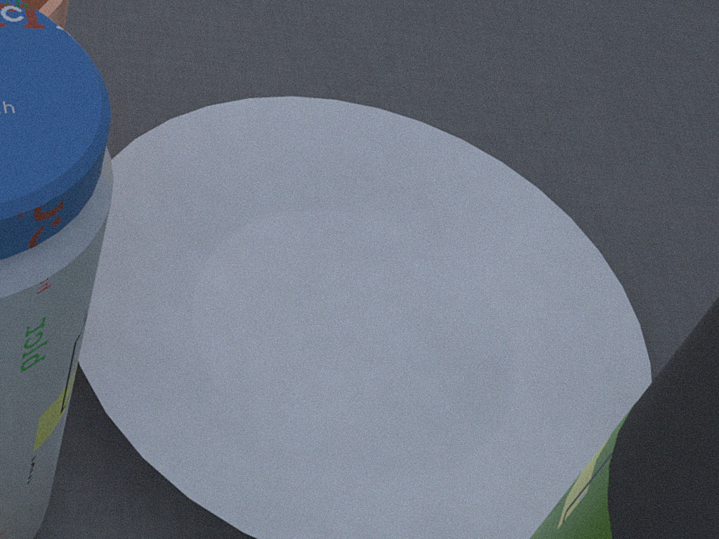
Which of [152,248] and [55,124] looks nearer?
[55,124]

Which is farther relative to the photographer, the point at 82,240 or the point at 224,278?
the point at 224,278

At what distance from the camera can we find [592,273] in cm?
43.9

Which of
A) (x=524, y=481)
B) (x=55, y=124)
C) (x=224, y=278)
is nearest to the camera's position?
(x=55, y=124)

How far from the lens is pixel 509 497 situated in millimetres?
369

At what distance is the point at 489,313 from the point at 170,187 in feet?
0.394

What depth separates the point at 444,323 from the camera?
1.382ft

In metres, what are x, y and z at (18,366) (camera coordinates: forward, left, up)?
(0.244, 0.069, -0.019)

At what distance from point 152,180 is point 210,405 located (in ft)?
0.284

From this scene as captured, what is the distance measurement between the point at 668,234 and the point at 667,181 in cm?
3.5

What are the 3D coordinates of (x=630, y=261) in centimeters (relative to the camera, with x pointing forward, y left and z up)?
(48.0, -10.7, 0.3)

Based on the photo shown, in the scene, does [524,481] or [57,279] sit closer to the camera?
[57,279]

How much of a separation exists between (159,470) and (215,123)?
149mm

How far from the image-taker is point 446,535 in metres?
0.350

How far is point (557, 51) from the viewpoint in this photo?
56.5 centimetres

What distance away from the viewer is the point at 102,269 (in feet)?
1.234

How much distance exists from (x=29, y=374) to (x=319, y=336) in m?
0.161

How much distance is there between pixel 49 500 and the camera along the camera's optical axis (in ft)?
1.106

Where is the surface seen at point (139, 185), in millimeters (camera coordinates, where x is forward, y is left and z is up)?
(405, 74, 28)

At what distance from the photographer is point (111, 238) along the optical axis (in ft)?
1.266

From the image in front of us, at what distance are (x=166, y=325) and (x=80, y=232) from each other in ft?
0.481

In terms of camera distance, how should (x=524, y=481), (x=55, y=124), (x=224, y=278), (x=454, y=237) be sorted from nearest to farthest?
1. (x=55, y=124)
2. (x=524, y=481)
3. (x=224, y=278)
4. (x=454, y=237)

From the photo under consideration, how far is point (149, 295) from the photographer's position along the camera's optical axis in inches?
15.10
